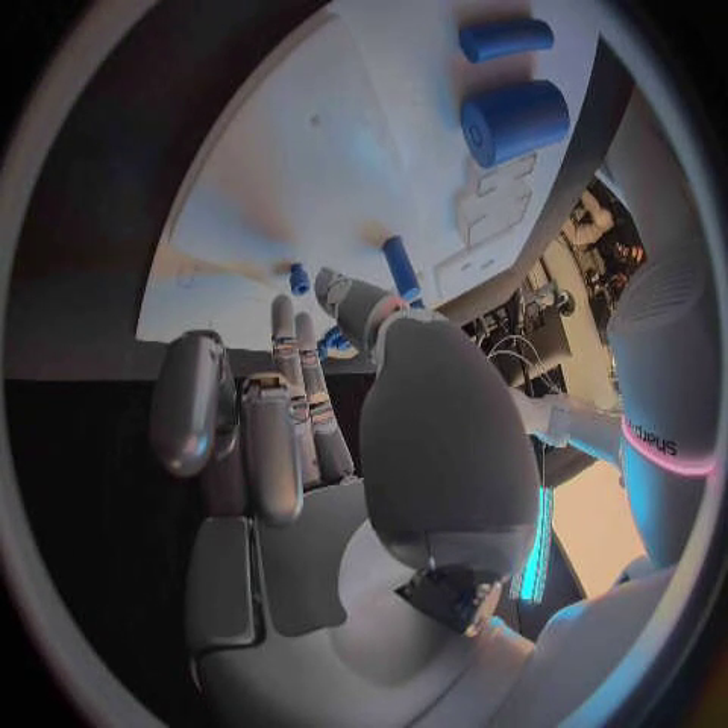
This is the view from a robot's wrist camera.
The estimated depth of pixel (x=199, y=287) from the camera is 117 mm.
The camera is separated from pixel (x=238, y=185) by 75 mm.
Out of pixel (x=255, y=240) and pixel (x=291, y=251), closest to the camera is pixel (x=255, y=240).
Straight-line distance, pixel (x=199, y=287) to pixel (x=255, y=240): 55 mm.
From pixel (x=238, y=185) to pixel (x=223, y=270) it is 56 mm.
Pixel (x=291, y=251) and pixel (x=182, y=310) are 99 mm apart.
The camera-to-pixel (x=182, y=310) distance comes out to 125 mm.
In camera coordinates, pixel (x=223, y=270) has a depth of 115 mm.
